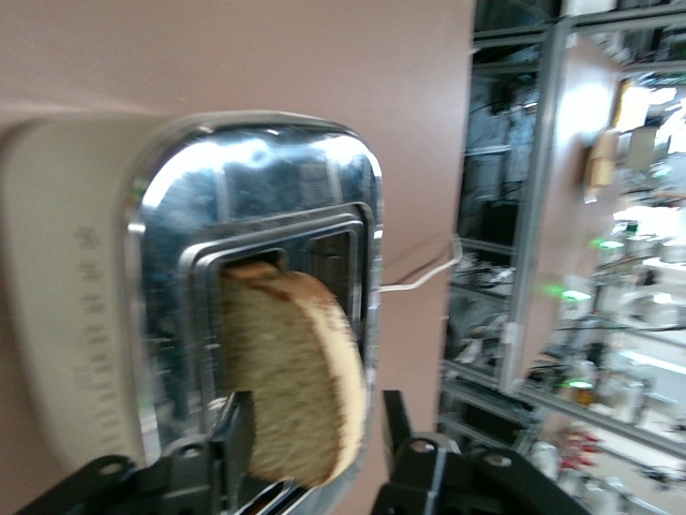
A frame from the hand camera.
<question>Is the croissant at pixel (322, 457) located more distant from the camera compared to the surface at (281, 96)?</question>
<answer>no croissant in view</answer>
<question>Work out how far the surface at (549, 116) is from the camera's viewpoint. (Unit: centimetres)</question>
<answer>about 125 centimetres</answer>
